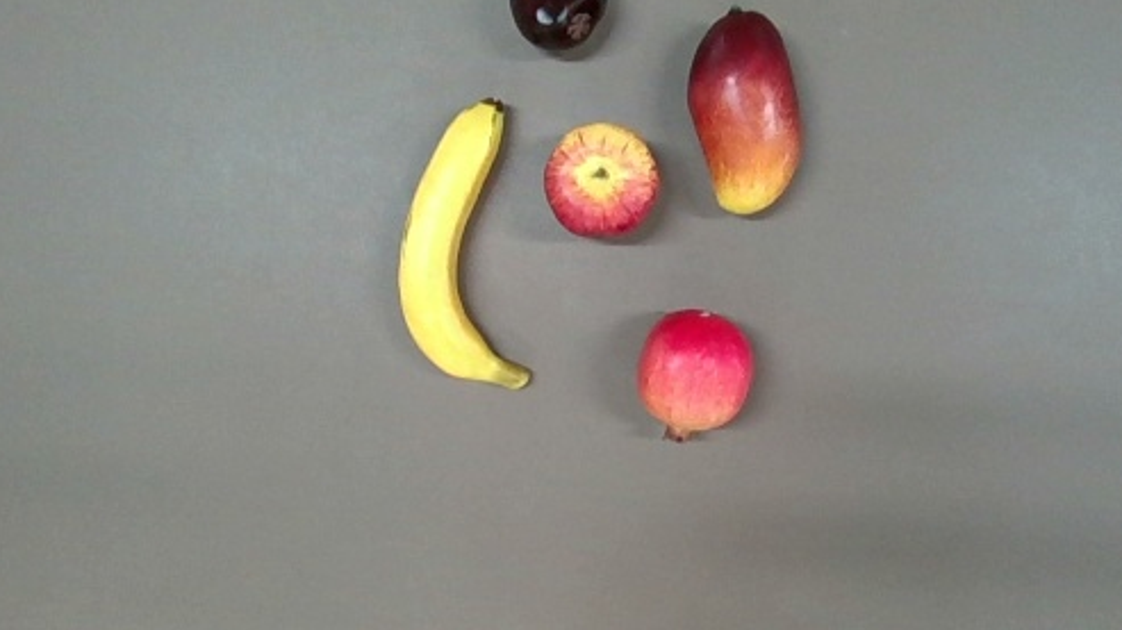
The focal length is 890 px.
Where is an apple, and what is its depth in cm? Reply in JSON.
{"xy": [601, 176], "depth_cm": 54.1}
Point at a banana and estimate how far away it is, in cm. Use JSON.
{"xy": [451, 185], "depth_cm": 57.5}
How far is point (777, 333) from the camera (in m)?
0.615
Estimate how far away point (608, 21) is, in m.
0.586
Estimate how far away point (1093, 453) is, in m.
0.616
